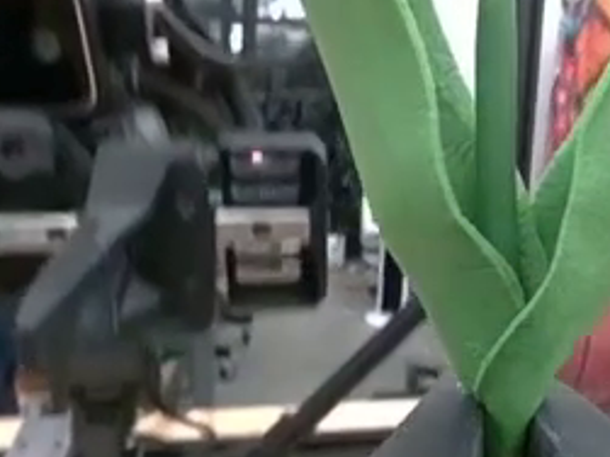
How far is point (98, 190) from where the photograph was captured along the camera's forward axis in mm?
219

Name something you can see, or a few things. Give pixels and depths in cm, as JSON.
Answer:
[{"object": "tulip stem", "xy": [496, 195], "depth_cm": 10.0}]

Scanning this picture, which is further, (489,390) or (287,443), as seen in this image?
(287,443)

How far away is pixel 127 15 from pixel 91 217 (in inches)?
3.04

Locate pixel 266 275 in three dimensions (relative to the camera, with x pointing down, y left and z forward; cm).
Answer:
(1.5, 1.1, 25.3)

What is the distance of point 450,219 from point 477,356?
0.72 inches

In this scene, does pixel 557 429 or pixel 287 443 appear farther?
pixel 287 443

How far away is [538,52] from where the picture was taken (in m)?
0.712

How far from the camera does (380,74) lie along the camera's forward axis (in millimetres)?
98

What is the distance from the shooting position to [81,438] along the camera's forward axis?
2.356 feet

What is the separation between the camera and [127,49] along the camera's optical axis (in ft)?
0.856

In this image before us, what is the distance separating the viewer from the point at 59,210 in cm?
25.3

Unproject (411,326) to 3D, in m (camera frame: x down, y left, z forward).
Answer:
(0.091, -0.099, 0.715)

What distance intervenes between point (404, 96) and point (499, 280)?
0.026 meters

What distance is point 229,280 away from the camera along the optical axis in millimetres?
249

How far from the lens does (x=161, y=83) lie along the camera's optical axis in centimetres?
28.6

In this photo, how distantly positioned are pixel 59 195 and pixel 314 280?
8.1 centimetres

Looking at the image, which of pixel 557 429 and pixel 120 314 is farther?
pixel 120 314
